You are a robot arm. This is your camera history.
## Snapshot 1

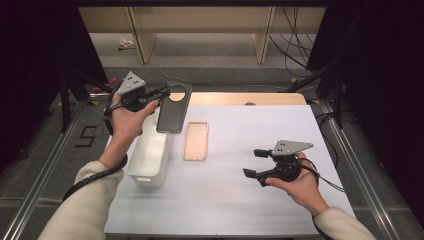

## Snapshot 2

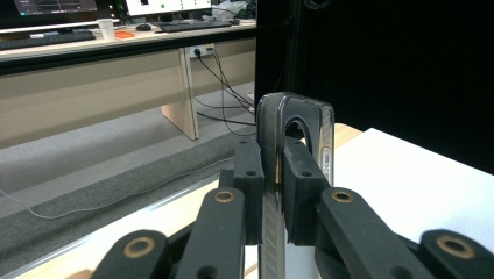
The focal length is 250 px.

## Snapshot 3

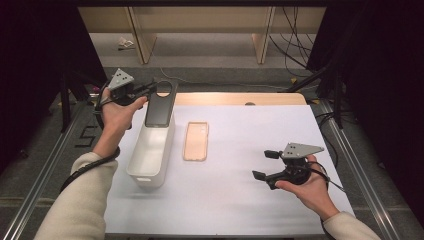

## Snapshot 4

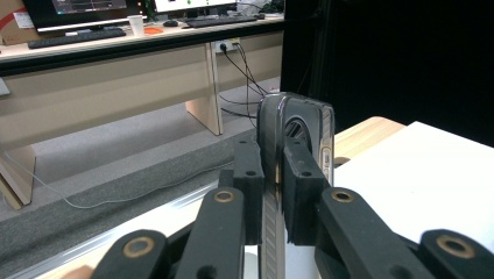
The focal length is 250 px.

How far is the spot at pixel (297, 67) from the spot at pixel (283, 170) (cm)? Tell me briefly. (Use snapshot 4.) Best guess: 152 cm.
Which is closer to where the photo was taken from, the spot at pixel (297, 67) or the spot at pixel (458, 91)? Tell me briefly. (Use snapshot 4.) The spot at pixel (458, 91).
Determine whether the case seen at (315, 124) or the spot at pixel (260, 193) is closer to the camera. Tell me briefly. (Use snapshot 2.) Going with the spot at pixel (260, 193).
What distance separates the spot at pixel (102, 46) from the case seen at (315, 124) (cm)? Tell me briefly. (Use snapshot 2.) The distance is about 101 cm.
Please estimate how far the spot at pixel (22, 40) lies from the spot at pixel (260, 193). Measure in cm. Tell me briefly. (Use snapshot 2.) Somewhere around 181 cm.
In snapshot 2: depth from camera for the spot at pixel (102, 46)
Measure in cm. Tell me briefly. Depth: 90 cm.
